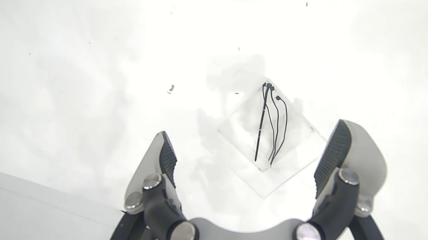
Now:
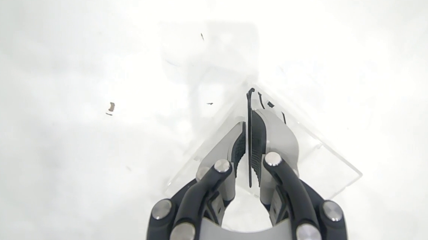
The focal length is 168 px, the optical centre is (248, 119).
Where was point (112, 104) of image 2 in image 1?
[173, 86]
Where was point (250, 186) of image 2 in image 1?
[255, 160]
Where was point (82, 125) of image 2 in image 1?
[149, 98]
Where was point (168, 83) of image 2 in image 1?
[211, 76]
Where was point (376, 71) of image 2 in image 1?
[352, 84]
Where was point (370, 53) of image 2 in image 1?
[348, 71]
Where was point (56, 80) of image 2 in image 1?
[142, 66]
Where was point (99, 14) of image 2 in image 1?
[179, 30]
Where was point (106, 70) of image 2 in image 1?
[175, 64]
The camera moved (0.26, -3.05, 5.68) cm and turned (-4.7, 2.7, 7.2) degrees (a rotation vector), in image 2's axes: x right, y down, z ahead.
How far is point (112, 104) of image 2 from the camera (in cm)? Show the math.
Match in image 1: (173, 86)
Lens distortion: small
With the camera's turn undone = (173, 86) rotated by (4.7, -2.7, -7.2) degrees = (157, 81)
Disparity in x = 157 − 112 = 45 px
Pixels from centre = 157 − 248 = -91 px
Depth = (focal length × move right − pixels from centre × move ahead) ÷ disparity = (168 × 0.26 − (-91) × 5.68) ÷ 45 = (43.68 − (-516.88)) ÷ 45 = 560.56 ÷ 45 = 12.5 cm
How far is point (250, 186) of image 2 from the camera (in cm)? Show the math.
Match in image 1: (255, 160)
Lens distortion: small
With the camera's turn undone = (255, 160) rotated by (4.7, -2.7, -7.2) degrees = (251, 145)
Disparity in y = 145 − 186 = -41 px
Pixels from centre = 145 − 119 = 26 px
Depth = (focal length × move down − pixels from centre × move ahead) ÷ disparity = (168 × (-3.05) − 26 × 5.68) ÷ (-41) = (-512.4 − 147.68) ÷ (-41) = -660.08 ÷ (-41) = 16.1 cm
